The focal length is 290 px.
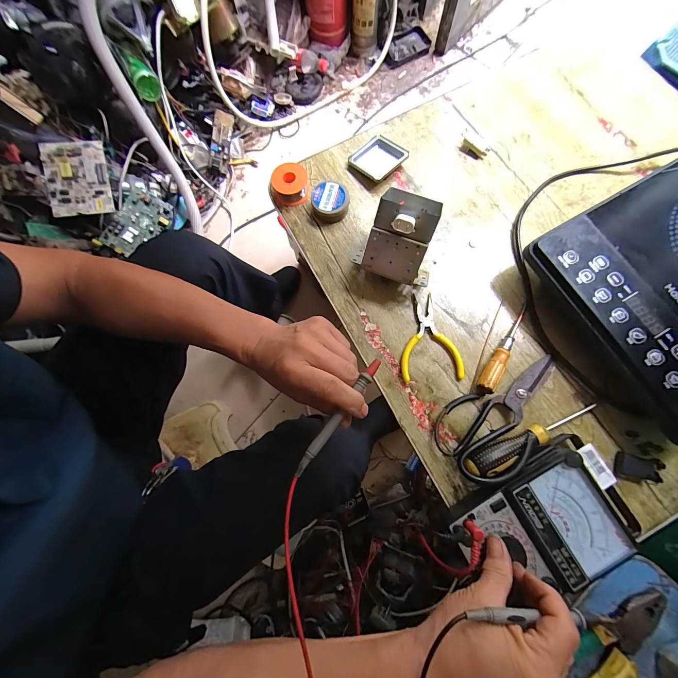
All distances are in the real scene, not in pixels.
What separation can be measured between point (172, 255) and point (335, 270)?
22.3 centimetres

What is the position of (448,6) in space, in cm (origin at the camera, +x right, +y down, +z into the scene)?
(35.9, -108.3, 95.0)

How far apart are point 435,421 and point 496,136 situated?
45.2 cm

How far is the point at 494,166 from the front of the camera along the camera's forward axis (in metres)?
0.461

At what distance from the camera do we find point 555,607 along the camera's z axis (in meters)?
0.243

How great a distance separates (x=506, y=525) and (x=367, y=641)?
179 mm

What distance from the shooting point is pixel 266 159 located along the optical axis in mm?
1043

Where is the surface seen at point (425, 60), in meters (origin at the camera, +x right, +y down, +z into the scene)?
(0.326, -1.054, 1.102)

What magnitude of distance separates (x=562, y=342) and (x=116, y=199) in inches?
46.36

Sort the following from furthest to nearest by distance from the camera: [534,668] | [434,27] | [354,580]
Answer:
[434,27] → [354,580] → [534,668]

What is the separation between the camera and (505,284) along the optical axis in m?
0.414

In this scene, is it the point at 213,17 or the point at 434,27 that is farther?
the point at 434,27

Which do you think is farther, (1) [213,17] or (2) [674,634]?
(1) [213,17]

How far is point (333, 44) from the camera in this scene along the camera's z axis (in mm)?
1043

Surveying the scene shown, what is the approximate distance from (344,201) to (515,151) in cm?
29.4

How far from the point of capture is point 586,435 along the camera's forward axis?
0.367 metres

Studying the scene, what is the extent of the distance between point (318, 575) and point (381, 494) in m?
0.236

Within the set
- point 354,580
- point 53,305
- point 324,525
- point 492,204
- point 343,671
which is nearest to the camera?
point 343,671

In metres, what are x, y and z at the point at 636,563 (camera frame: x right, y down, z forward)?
(0.349, 0.264, 0.342)

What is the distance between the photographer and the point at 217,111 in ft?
3.022

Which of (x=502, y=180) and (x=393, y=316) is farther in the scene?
(x=502, y=180)

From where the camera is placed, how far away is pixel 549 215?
1.445 feet

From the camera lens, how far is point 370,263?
14.61 inches
